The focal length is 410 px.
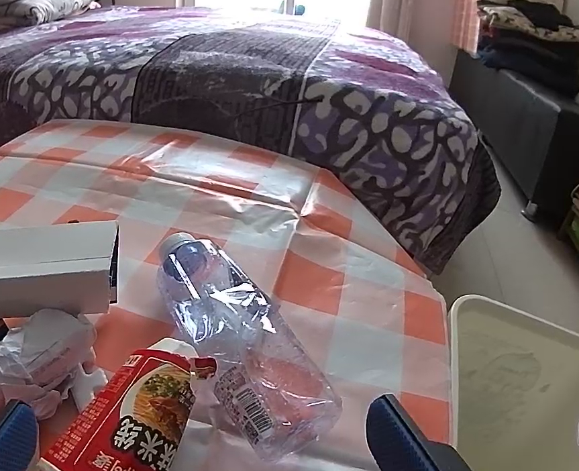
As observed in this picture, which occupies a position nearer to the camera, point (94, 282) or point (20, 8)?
point (94, 282)

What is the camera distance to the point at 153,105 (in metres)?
0.602

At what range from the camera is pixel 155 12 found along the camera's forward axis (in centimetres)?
152.0

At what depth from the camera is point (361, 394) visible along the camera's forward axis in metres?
0.261

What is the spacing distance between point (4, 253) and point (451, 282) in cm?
81.9

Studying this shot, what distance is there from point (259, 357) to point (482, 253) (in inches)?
35.56

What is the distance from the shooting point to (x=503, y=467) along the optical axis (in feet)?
1.399

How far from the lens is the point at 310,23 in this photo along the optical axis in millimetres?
1482

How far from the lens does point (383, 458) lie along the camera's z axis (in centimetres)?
9.7

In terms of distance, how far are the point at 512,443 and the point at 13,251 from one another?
1.867 feet

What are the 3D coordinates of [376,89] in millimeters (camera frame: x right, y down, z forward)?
(138, -222, 596)

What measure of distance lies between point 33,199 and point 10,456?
0.389 m

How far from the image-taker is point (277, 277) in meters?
0.335

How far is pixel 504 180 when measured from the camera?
1435mm

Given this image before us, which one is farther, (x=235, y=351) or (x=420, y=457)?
(x=235, y=351)

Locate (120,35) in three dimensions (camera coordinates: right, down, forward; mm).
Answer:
(-378, -501, 860)

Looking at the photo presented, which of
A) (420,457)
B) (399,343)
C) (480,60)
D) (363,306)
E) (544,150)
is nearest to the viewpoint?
(420,457)

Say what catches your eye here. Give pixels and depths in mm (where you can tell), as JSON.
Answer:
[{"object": "red food pouch", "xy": [130, 429], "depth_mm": 161}, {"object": "crushed clear plastic bottle", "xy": [244, 342]}, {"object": "purple cover", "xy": [211, 74], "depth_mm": 594}, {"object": "grey carton", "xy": [36, 272], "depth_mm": 205}]
